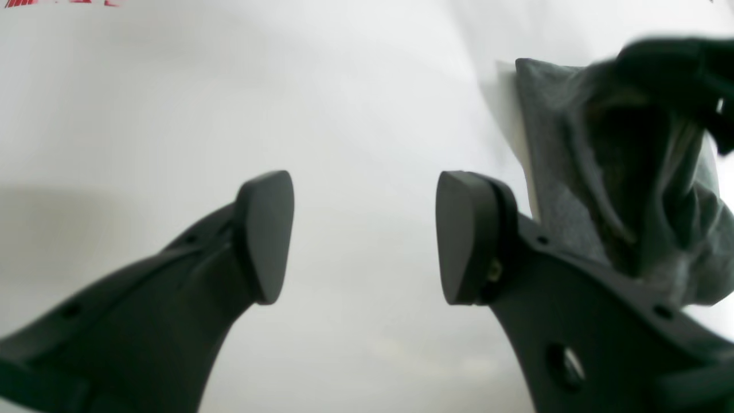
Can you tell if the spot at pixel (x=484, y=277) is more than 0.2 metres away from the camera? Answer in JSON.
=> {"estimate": false}
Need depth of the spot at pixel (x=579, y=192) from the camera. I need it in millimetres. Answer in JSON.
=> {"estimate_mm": 272}
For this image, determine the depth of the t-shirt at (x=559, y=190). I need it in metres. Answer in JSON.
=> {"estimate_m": 0.268}
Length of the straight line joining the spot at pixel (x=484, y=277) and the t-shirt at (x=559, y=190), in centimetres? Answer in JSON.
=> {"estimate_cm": 22.9}
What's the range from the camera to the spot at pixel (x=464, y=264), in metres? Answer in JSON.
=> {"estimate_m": 0.083}
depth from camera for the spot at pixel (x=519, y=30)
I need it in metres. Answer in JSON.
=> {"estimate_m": 0.297}
